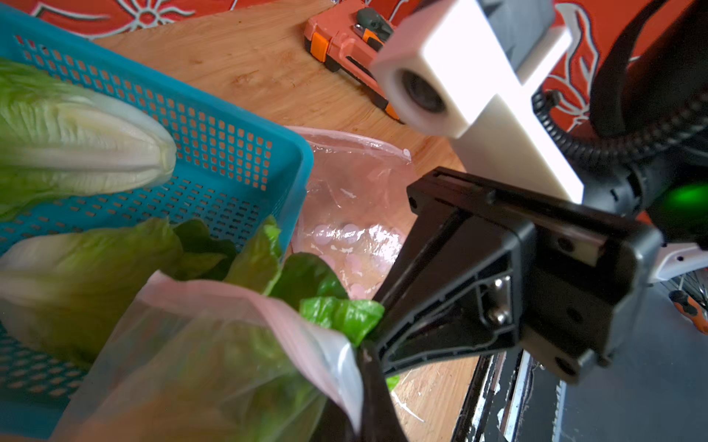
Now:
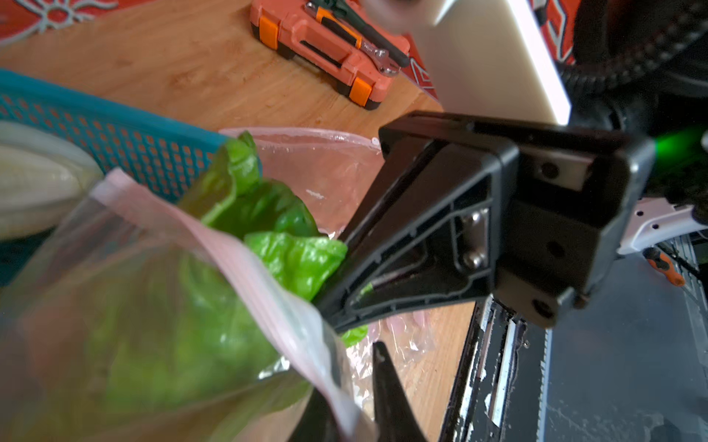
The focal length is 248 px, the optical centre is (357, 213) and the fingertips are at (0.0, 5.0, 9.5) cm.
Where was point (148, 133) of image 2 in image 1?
[221, 118]
